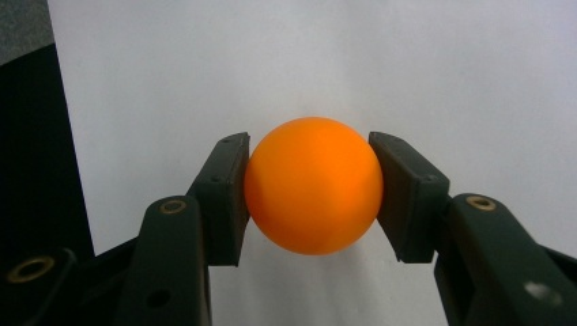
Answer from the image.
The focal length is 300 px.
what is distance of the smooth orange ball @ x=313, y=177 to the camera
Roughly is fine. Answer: About 8 centimeters from the camera.
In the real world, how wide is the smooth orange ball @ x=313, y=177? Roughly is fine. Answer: 4 centimeters, roughly.
